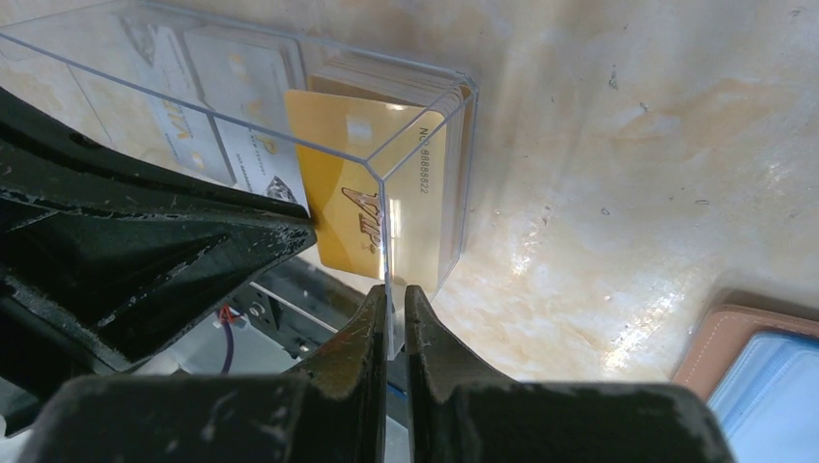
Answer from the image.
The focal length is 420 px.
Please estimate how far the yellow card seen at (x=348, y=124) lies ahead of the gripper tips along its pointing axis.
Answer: 42 mm.
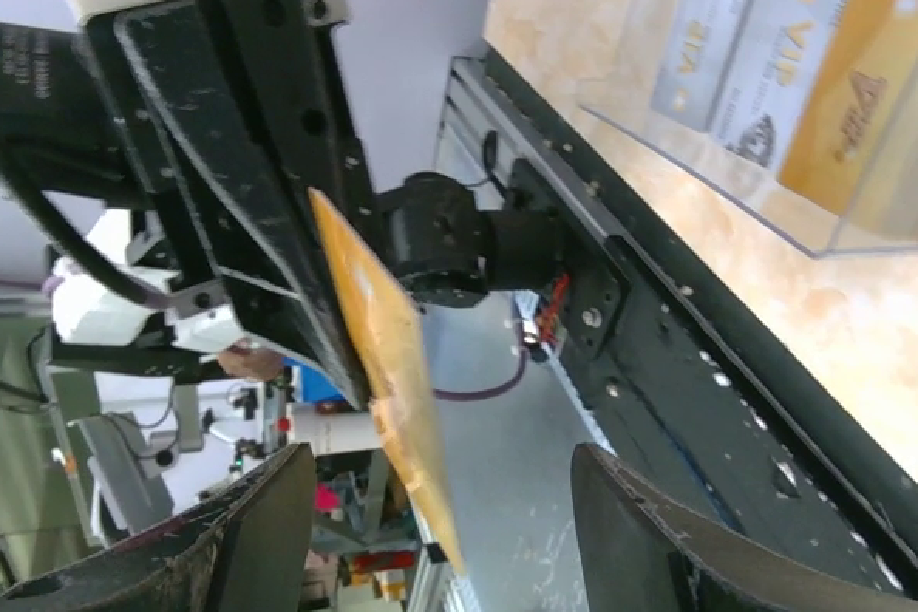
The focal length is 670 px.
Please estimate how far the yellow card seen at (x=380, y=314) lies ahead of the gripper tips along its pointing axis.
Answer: 26 mm.
